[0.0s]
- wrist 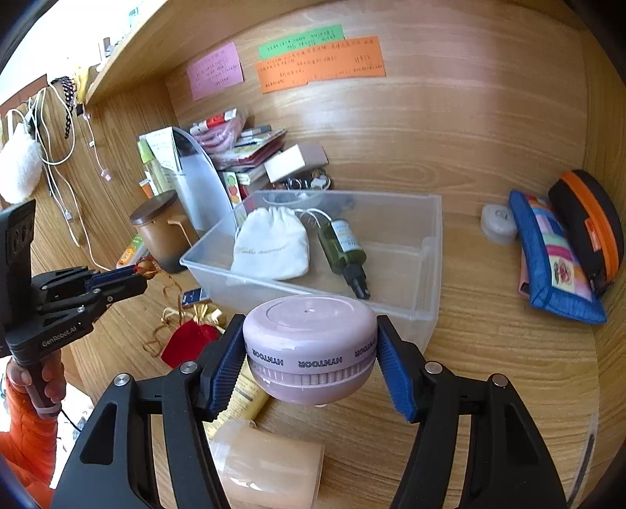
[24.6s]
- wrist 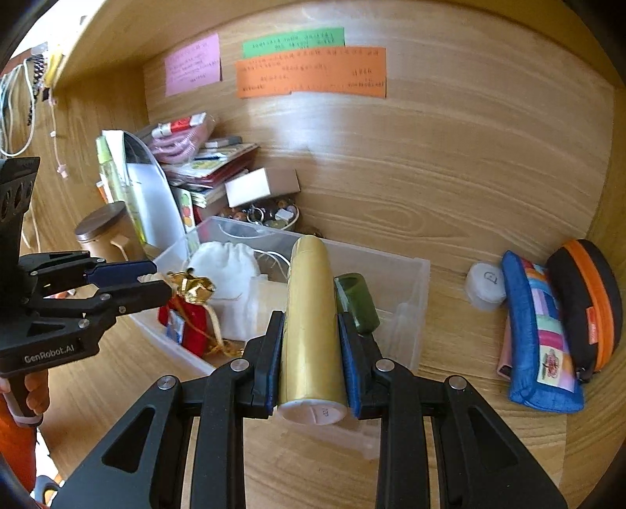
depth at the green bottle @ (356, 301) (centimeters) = 20.5
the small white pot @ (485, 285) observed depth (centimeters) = 23.8
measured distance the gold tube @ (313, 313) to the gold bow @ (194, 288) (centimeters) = 12.9
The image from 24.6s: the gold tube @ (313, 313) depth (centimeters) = 9.9
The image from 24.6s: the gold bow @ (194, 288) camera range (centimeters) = 18.4
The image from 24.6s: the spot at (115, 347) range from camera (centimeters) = 21.0
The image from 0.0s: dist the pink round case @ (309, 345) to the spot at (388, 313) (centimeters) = 8.3
